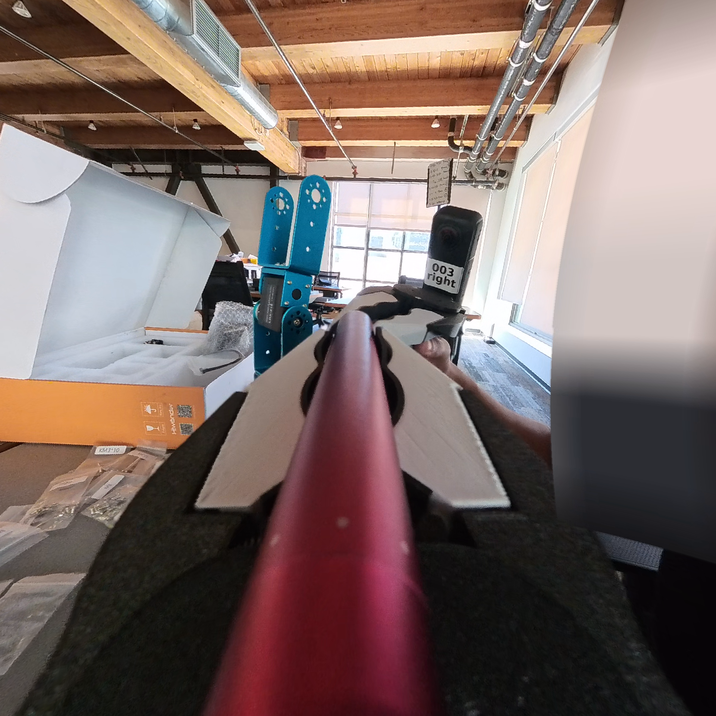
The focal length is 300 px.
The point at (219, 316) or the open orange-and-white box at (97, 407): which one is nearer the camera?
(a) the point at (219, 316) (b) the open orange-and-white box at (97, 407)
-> (b) the open orange-and-white box at (97, 407)
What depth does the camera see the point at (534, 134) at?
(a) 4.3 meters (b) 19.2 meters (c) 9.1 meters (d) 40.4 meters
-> (a) 4.3 meters
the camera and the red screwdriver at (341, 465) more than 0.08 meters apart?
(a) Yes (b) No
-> (b) No
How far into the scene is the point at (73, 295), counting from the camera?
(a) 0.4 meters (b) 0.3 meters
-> (a) 0.4 meters
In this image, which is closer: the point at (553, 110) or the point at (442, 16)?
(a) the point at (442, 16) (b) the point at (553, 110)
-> (a) the point at (442, 16)
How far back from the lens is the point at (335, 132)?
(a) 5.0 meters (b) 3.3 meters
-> (a) 5.0 meters
